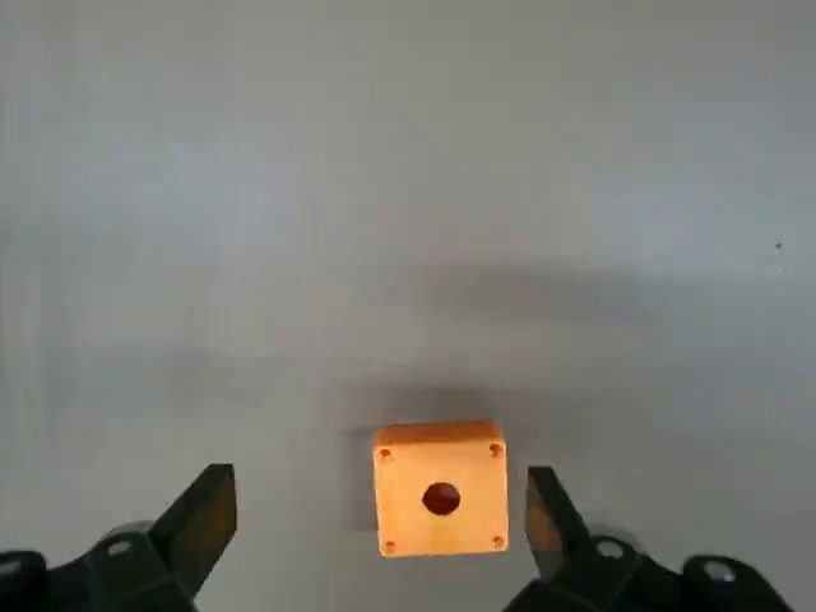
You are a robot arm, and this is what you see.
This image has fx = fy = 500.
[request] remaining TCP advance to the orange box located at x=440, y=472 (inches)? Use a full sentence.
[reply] In the pointing direction, the distance still to close between the jaws and the orange box located at x=440, y=472 is 5 in.
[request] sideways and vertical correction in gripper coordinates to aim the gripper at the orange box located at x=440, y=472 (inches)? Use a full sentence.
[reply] Aligning the claw with the orange box located at x=440, y=472 in gripper coordinates takes 1 in right and 2 in down.
